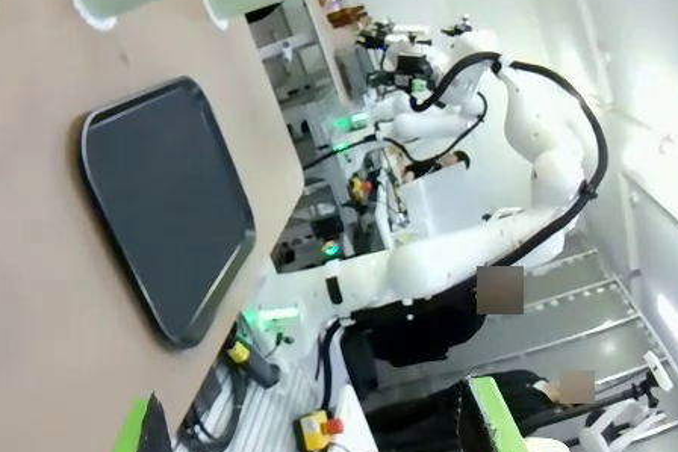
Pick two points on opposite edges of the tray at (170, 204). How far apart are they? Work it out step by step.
Real span ~ 26.8 cm
Opposite edges: (129, 98), (215, 318)
Apparent span = sqrt((215 - 129)**2 + (318 - 98)**2) = 236 px
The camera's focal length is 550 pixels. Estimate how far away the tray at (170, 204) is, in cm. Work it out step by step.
Depth = focal length * real span / apparent span = 550 * 26.8 / 236 = 62.5 cm
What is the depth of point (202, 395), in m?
0.811
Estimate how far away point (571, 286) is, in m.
4.430
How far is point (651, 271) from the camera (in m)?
3.581
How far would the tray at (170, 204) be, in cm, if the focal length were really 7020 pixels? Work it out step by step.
Depth = focal length * real span / apparent span = 7020 * 26.8 / 236 = 797.2 cm
